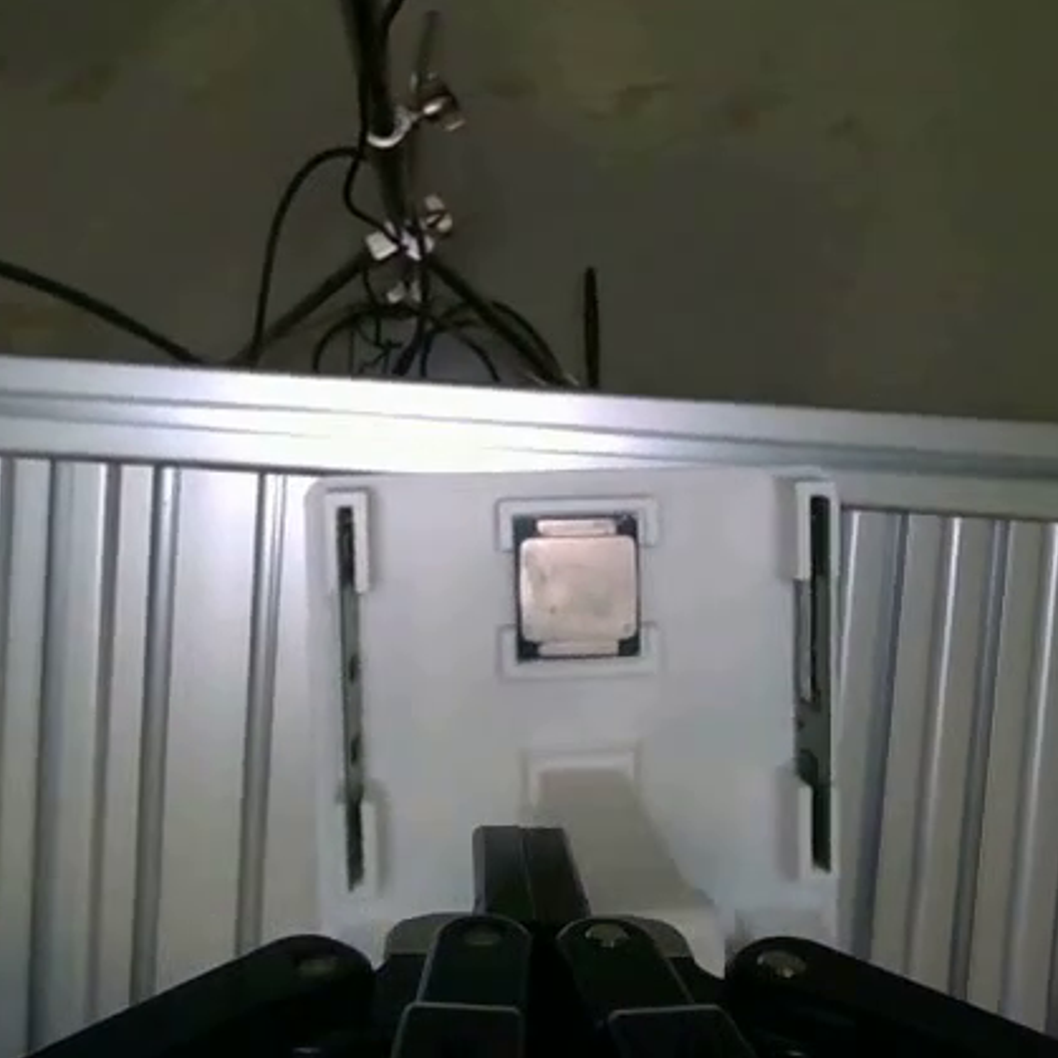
How far is the square silver processor chip from where the picture was taken? Report lengths in cm. Just the number.
Answer: 35.7
How much jaw opening does the square silver processor chip require? Report lengths in cm. Just the number.
Answer: 4.3
